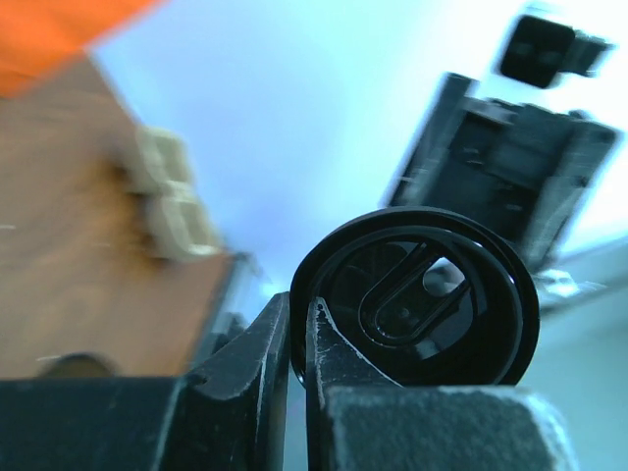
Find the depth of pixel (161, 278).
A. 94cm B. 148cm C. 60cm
C.
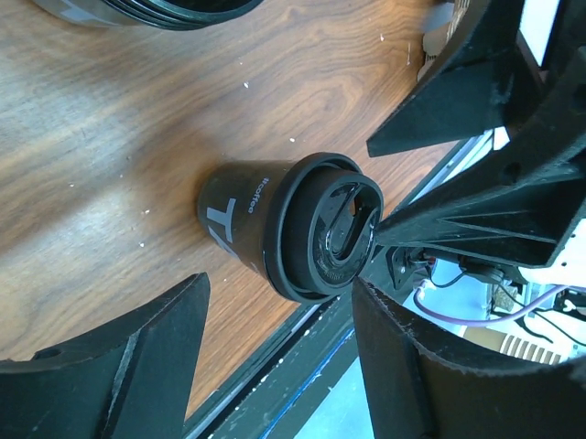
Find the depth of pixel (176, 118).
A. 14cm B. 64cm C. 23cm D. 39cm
C.
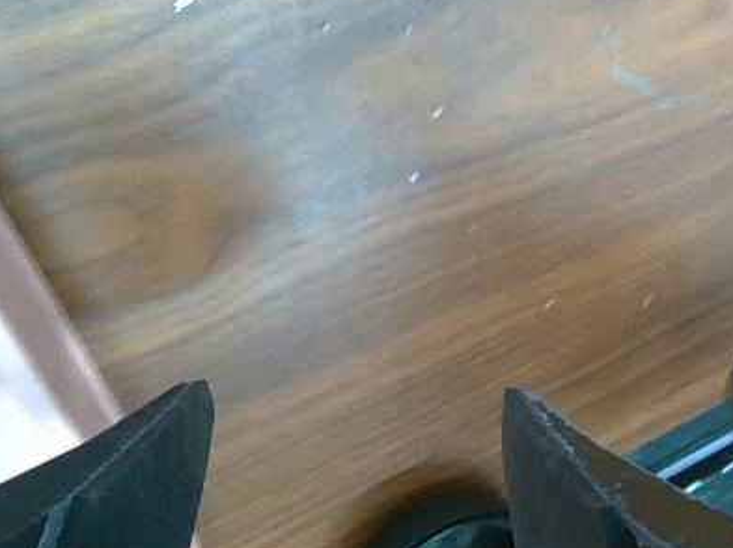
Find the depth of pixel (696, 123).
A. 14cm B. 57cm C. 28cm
C.
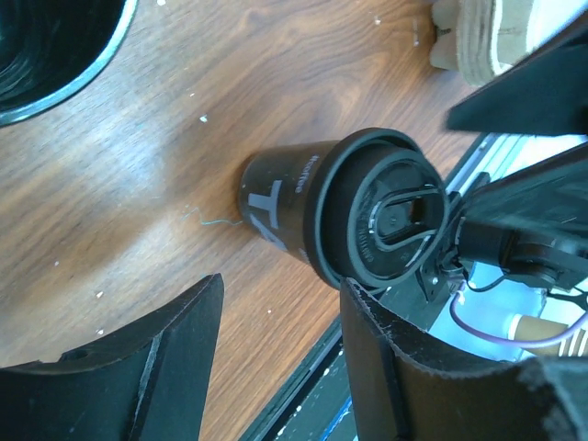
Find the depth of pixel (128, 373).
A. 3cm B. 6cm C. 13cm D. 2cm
B.
